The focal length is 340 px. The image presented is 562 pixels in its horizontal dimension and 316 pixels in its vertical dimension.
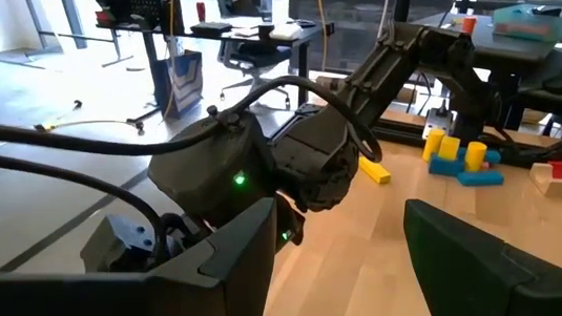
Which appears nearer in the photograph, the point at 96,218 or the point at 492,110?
the point at 492,110

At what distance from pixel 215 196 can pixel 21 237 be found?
196.6cm

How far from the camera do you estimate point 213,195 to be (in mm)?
211

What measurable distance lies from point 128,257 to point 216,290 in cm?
17.1

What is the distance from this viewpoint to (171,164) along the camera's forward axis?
0.220 m

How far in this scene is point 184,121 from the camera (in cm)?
278.5

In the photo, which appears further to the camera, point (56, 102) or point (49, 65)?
point (49, 65)

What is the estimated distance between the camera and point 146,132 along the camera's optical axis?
2615 mm

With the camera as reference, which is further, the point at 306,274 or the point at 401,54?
the point at 306,274

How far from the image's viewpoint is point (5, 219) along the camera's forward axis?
5.999ft

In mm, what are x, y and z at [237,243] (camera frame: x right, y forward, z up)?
(-9, 75, -18)

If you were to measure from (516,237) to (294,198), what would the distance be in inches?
15.18

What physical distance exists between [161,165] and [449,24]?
1100mm

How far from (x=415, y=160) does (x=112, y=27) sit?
227.4cm

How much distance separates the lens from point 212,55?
327.9cm

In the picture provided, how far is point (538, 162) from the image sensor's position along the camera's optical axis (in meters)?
0.602

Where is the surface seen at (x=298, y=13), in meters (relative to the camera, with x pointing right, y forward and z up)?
(0.173, 3.256, 1.394)

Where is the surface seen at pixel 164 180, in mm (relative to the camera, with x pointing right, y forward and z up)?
(-72, 216, -14)

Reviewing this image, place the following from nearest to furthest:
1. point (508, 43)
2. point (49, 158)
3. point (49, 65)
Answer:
point (508, 43) → point (49, 158) → point (49, 65)

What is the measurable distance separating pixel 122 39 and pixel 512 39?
386.9 centimetres

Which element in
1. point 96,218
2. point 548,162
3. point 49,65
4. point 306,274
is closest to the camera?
point 306,274

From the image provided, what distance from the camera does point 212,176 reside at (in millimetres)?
207

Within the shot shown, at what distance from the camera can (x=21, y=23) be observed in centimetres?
425.2
